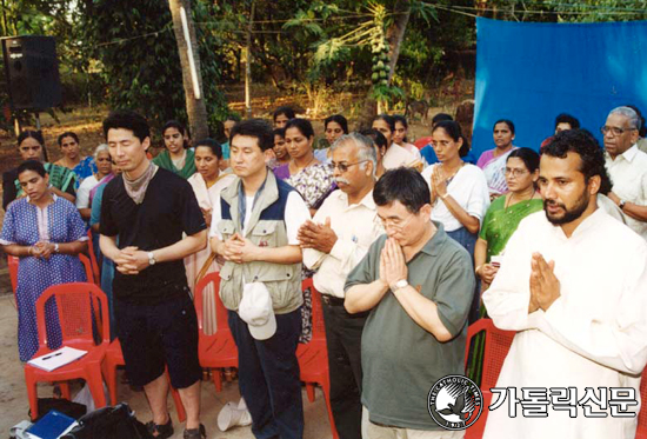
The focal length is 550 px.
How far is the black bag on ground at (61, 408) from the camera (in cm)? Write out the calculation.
Edge pixels: (37, 408), (86, 408)
Actual size: about 30.1 cm
Size in the image = 86 - 37 = 49 px
Distance from the camera = focal length * actual size / size in the image = 550 * 30.1 / 49 = 337.9 cm
